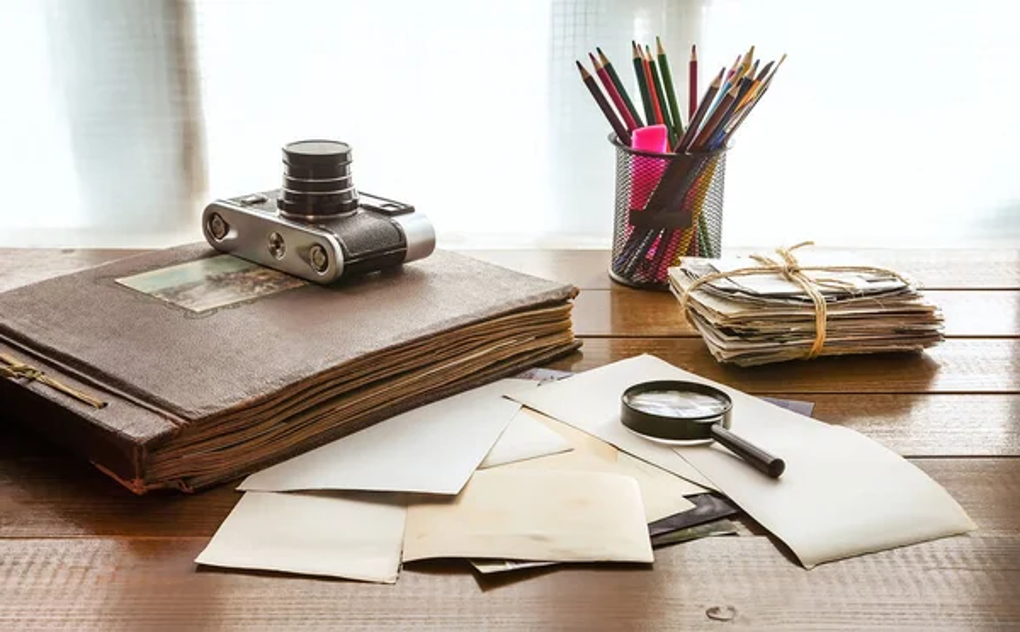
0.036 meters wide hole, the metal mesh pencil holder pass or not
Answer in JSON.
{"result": false}
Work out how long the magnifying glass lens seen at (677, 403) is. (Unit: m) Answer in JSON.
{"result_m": 0.050}
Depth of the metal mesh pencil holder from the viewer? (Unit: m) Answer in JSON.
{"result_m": 1.267}
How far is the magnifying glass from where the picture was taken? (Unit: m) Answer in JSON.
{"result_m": 1.036}
